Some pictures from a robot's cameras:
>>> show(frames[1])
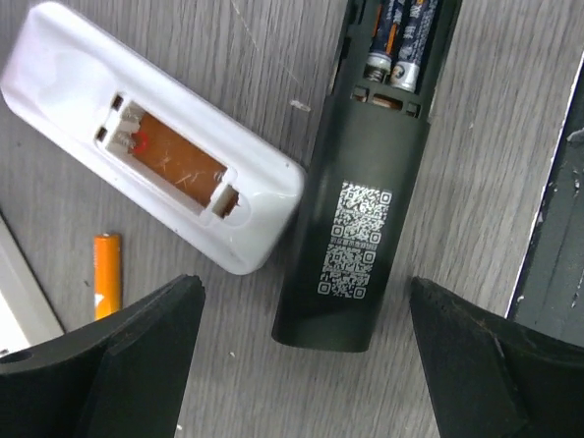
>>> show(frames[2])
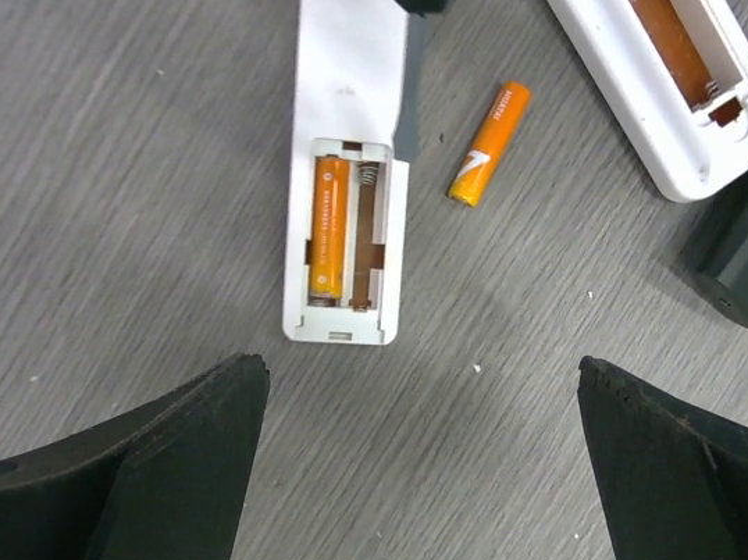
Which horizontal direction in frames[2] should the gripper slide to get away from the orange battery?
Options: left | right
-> left
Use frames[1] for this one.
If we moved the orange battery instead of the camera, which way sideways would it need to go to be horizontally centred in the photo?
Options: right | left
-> right
